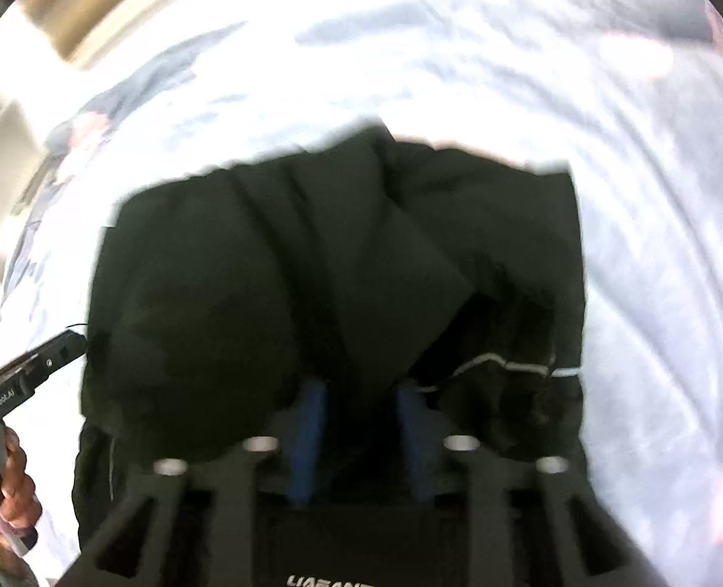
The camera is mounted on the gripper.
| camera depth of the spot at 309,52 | 33.6 centimeters |
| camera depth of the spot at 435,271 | 13.8 centimeters |
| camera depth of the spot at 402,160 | 18.0 centimeters |
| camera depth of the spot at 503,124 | 22.3 centimeters |
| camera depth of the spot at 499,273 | 14.4 centimeters |
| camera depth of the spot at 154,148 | 34.0 centimeters |
